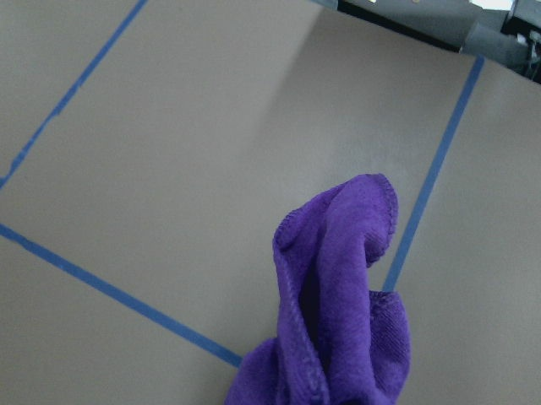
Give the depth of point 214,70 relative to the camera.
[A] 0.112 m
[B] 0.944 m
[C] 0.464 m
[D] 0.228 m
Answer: C
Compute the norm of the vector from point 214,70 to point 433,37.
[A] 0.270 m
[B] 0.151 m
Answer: A
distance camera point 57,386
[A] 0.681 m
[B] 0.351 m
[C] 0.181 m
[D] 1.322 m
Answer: B
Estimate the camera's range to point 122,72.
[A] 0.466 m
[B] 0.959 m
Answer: A
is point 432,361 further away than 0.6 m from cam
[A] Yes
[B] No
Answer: B
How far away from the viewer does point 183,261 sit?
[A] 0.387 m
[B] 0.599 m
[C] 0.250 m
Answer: A
